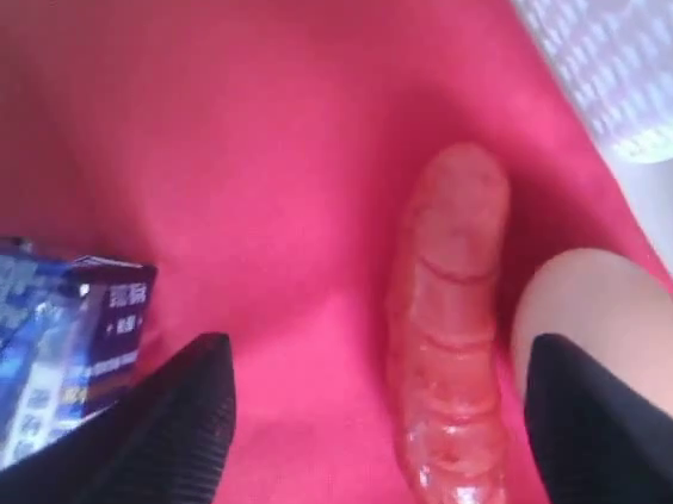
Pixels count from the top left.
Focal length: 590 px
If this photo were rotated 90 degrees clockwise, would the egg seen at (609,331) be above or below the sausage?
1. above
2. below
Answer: 2.
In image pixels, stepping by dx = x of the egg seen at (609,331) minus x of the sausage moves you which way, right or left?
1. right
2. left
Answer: 1.
